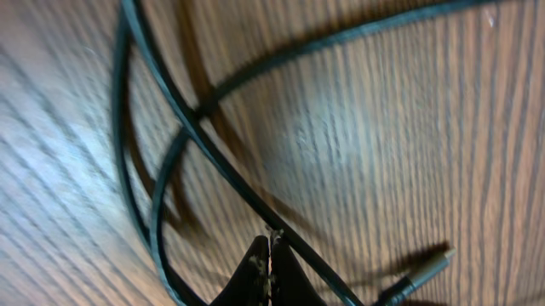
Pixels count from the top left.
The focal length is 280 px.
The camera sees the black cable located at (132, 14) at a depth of 7.9 centimeters.
